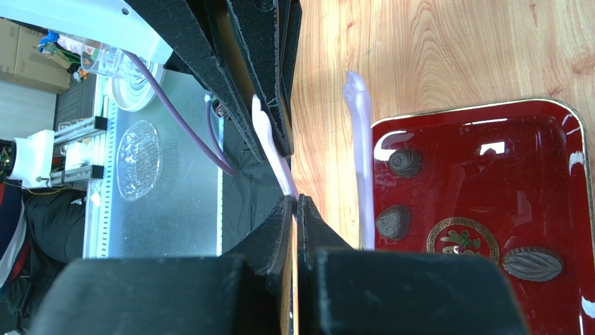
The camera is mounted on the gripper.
nearer to lens (the surface at (61,89) / the surface at (148,227))	the surface at (148,227)
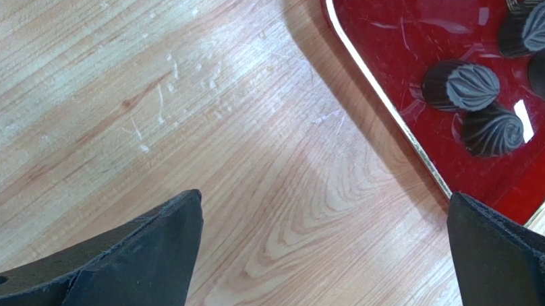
nearer to lens (the surface at (152,50) / the surface at (389,28))	the surface at (152,50)
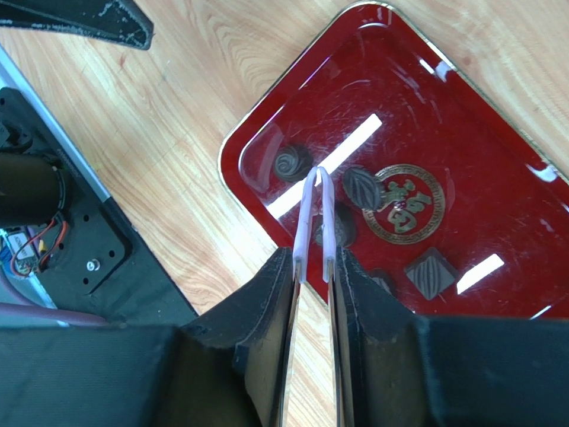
nearer to lens (the surface at (534,268) / the surface at (170,34))	the surface at (534,268)
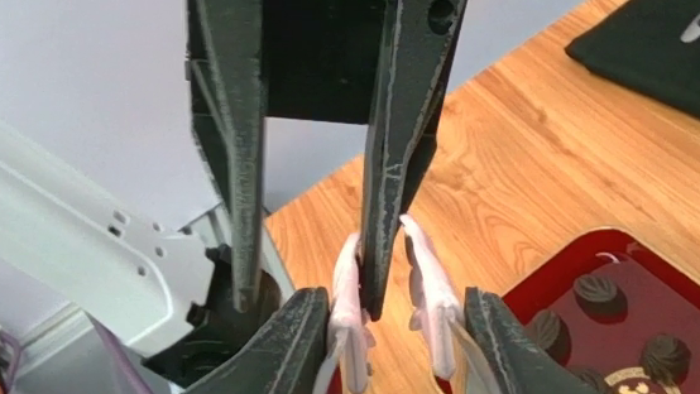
nearer to lens (the surface at (576,282) / the surface at (149,126))	the surface at (576,282)
